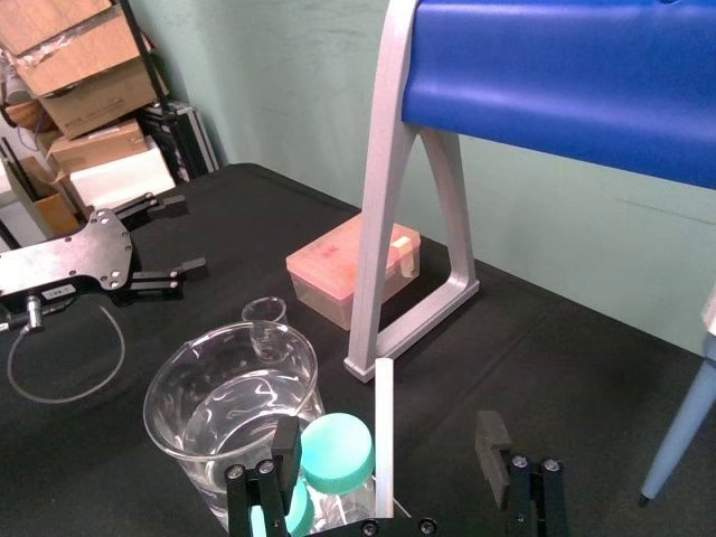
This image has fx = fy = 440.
Depth to the spot at pixel (547, 131), please.
It's roughly 8.6 in from the lens.

Compute the depth of the spot at pixel (75, 85) in camera coordinates.
I'd say 55.6 in.

Checking: how far is the spot at pixel (82, 264) from my camera right now?
Approximately 13.3 in.

For the spot at pixel (165, 449) and the spot at pixel (404, 260), whose distance to the camera is larger?
The spot at pixel (404, 260) sits farther back.

Is the gap between the camera and the spot at pixel (267, 486) smaller than 9 in?
Yes

Give the depth of the spot at pixel (82, 36) relative to the camera.
I'd say 54.1 in.

